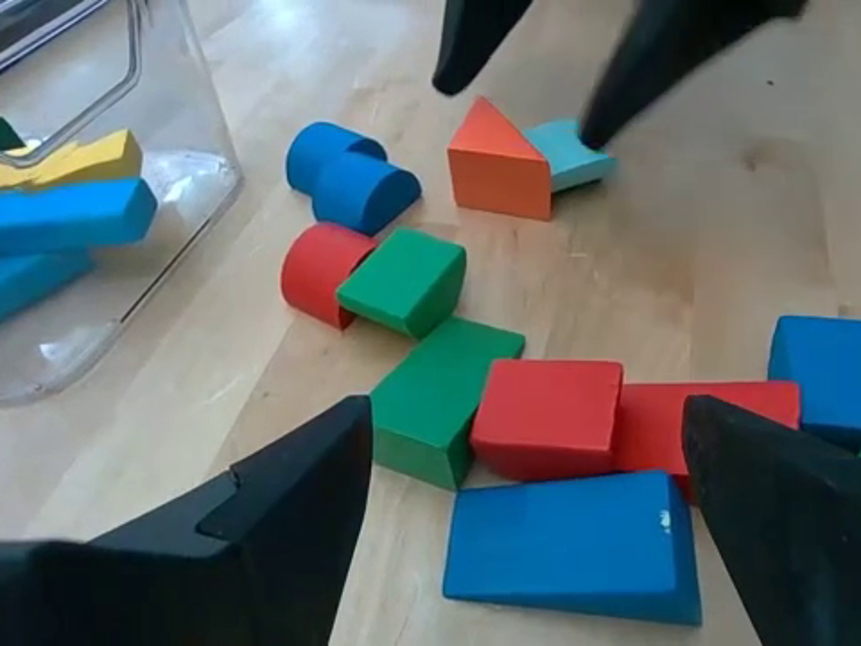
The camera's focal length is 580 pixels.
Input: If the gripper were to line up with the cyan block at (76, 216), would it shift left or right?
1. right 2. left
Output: 2
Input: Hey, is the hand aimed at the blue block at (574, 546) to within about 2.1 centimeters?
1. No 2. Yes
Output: 1
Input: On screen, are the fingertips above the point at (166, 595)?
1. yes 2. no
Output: 1
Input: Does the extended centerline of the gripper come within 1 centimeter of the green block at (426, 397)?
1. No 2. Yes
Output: 1
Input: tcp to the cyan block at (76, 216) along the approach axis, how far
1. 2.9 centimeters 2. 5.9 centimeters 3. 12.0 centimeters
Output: 3
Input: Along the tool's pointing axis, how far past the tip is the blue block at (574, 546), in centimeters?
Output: 1.5 centimeters
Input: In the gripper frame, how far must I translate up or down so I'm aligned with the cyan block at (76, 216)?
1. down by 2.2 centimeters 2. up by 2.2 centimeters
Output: 2
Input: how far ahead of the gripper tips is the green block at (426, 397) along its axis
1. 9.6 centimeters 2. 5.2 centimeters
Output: 2
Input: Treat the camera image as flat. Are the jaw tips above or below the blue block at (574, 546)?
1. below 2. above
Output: 2
